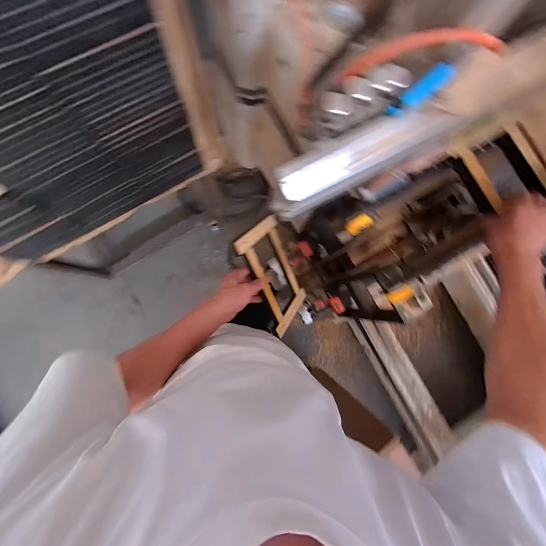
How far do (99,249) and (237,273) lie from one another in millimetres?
1116

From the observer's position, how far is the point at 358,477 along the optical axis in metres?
0.218

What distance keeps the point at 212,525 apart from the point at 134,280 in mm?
1431

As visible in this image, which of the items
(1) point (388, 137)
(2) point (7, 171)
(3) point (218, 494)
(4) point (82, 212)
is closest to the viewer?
(3) point (218, 494)

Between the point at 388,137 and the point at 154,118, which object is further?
the point at 154,118

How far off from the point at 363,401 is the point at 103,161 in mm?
1555

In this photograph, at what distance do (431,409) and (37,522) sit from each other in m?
1.404

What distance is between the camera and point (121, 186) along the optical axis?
0.672 metres

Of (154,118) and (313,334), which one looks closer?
(154,118)

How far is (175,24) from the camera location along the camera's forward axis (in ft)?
3.041

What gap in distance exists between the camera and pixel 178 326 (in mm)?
450

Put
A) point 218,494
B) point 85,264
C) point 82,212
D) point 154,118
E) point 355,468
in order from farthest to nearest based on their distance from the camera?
point 85,264
point 82,212
point 154,118
point 355,468
point 218,494

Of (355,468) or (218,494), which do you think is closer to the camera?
(218,494)

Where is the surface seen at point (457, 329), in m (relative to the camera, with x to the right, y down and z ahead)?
(1.014, 0.309, 1.505)

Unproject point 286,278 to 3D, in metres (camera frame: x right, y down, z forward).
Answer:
(0.034, 0.015, 0.686)

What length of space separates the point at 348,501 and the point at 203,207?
1.413 metres

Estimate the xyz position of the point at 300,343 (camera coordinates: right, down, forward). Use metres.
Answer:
(0.149, 0.381, 1.483)

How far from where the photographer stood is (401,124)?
26.8 centimetres

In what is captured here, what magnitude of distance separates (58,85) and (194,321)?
39.4 cm

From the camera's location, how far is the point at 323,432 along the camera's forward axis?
0.825 feet

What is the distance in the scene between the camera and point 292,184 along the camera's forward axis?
0.825 feet

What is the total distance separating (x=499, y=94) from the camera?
0.289 meters

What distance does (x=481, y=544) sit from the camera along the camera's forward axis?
0.209m
